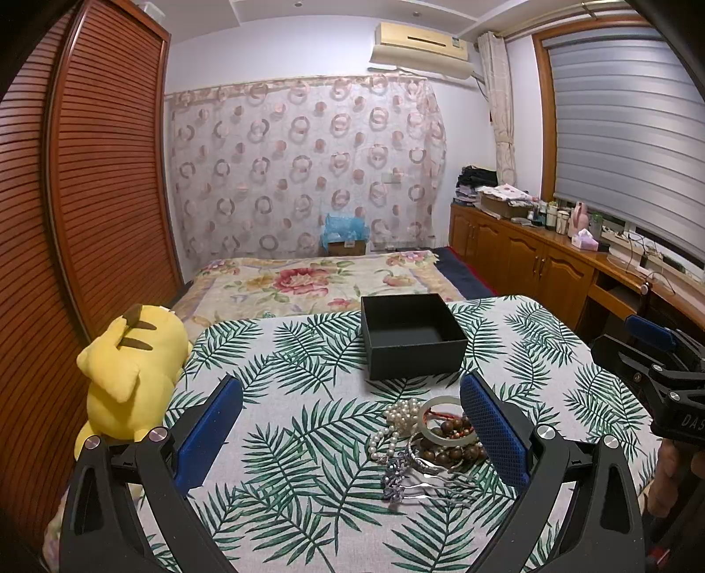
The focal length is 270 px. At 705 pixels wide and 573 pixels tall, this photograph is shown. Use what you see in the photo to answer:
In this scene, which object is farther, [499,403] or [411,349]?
[411,349]

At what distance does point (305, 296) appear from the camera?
1.157m

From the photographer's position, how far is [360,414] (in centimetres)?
29.4

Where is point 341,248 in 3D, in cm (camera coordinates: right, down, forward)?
(-7.8, -39.1, 204.5)

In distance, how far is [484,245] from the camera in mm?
1880

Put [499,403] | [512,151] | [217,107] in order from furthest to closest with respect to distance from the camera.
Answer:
[512,151]
[217,107]
[499,403]

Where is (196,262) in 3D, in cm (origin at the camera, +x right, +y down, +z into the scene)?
(-137.4, -32.5, 210.1)

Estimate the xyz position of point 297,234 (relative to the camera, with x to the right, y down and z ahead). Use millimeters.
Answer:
(-449, -538, 2172)

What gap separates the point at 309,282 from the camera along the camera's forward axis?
50.41 inches

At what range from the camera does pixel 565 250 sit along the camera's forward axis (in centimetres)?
111.9

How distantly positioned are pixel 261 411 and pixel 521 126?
8.269 ft

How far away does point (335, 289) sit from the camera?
1.222 metres

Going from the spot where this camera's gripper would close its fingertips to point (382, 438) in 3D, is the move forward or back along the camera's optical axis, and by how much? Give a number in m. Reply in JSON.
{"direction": "forward", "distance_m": 0.132}

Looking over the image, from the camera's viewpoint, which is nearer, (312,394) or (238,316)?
(312,394)

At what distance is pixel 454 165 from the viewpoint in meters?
2.091

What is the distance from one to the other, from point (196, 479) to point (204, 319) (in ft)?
3.194

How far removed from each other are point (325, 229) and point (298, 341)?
188.6cm

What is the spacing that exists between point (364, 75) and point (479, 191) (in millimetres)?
1322

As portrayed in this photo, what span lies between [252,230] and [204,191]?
0.547 meters

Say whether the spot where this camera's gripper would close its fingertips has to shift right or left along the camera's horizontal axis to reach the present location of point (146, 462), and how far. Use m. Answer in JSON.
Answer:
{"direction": "left", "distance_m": 0.056}

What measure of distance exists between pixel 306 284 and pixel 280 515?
112.0cm

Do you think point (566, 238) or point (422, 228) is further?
point (422, 228)

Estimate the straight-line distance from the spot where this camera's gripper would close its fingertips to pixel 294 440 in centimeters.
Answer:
18.7

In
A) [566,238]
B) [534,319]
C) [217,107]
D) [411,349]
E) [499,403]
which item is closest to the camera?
[499,403]

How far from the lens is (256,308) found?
1.065m

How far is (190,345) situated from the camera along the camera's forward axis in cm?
70.8

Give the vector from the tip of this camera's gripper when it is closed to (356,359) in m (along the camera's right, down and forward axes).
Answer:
(0.006, 0.050, 0.249)
